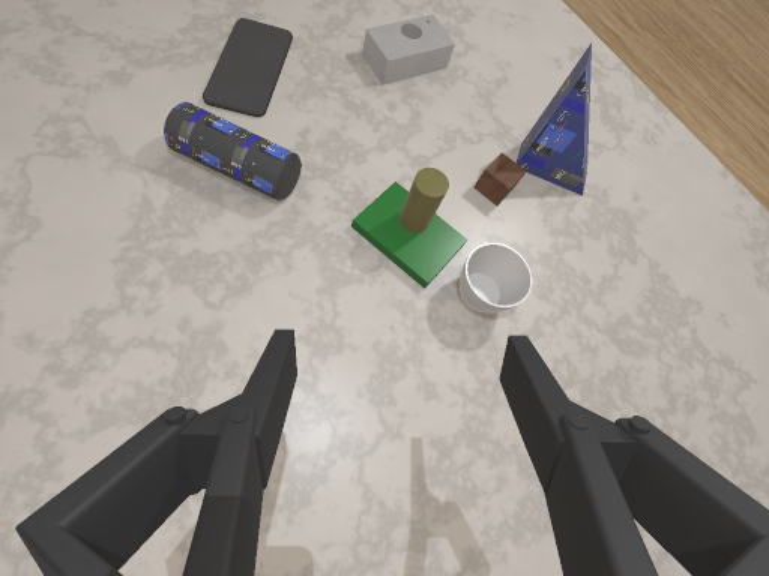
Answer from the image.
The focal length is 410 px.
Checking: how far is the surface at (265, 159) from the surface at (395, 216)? approx. 0.148 m
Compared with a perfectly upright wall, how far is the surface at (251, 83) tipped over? approx. 90 deg
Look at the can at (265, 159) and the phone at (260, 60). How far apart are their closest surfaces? approx. 0.037 m
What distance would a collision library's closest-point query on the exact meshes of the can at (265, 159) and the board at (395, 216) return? approx. 0.076 m
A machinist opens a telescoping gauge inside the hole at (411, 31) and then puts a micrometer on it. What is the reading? approx. 0.029 m
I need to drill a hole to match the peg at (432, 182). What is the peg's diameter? approx. 0.034 m
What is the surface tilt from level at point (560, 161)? approx. 90 deg
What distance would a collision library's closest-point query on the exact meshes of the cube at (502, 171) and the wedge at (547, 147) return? approx. 0.032 m
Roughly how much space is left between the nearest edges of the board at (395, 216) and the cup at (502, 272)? approx. 0.019 m
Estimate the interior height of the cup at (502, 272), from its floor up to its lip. approx. 0.047 m
